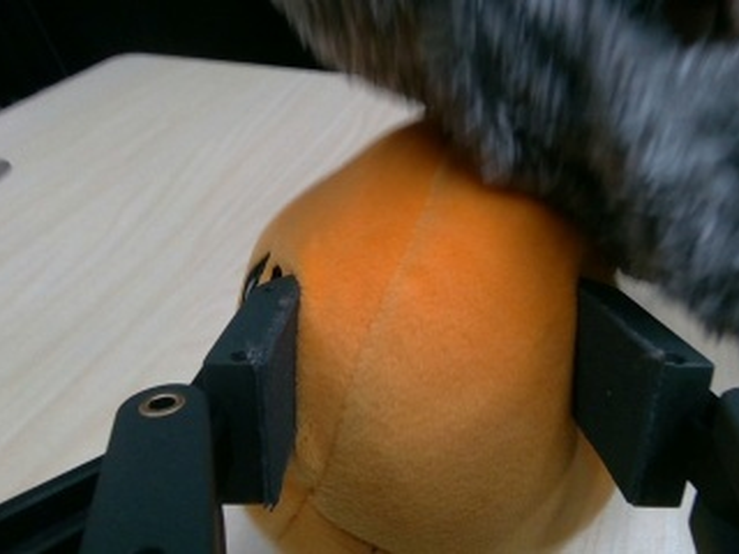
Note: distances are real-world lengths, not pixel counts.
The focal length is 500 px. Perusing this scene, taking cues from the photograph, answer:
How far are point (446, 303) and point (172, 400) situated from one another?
0.142ft

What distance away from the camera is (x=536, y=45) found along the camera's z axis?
0.285ft

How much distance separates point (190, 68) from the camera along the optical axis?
53.0cm

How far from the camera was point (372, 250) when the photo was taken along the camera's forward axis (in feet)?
0.28

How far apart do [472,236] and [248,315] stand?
0.04 metres

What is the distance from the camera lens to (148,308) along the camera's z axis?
27.4 cm

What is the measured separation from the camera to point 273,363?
0.241ft

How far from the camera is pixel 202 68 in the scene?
1.732 ft

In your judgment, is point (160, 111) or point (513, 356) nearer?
point (513, 356)

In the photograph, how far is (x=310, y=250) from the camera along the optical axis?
0.306 feet

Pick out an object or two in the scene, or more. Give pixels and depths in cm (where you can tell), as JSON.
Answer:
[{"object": "cloth", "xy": [613, 128]}, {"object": "plush", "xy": [442, 287], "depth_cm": 8.3}]

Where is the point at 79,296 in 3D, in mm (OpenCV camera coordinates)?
(-162, 11, 285)

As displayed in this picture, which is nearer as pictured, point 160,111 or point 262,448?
point 262,448

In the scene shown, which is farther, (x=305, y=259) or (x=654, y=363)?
(x=305, y=259)

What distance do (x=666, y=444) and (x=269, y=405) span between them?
0.06 metres

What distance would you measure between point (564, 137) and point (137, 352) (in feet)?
0.75

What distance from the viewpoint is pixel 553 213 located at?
9.0 cm

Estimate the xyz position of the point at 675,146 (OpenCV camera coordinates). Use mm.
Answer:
(52, -22, 83)
